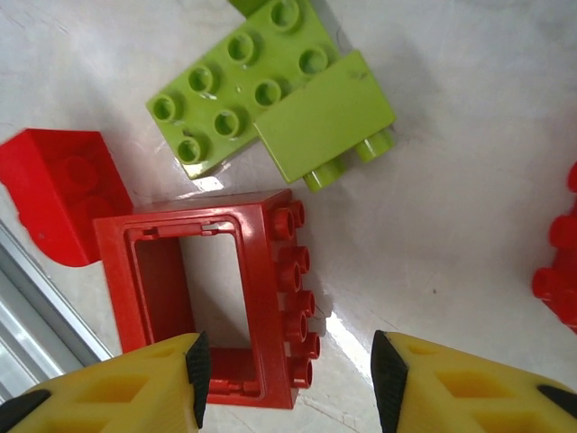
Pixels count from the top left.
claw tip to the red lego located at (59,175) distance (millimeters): 92
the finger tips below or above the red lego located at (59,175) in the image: below
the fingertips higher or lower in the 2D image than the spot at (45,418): higher
